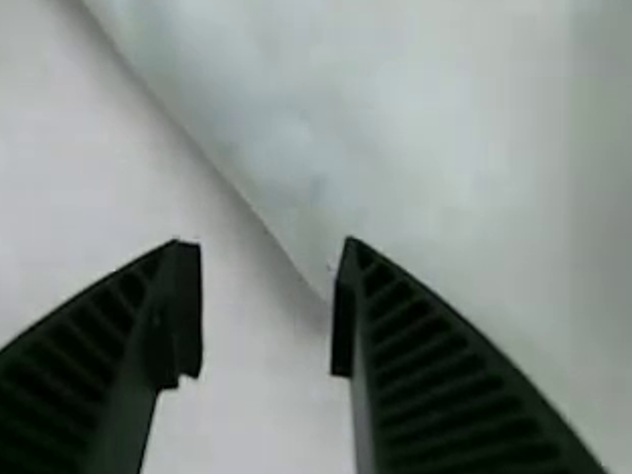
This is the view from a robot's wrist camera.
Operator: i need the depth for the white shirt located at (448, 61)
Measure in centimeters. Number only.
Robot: 19
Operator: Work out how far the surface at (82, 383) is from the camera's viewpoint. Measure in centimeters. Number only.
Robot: 10
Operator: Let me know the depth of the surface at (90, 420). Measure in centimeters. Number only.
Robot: 10
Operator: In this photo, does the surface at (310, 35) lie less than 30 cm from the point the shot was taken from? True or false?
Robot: True
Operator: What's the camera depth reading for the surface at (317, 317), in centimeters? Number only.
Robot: 22
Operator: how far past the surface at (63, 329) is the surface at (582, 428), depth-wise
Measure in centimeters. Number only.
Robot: 12
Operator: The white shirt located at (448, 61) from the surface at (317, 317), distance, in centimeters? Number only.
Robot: 7
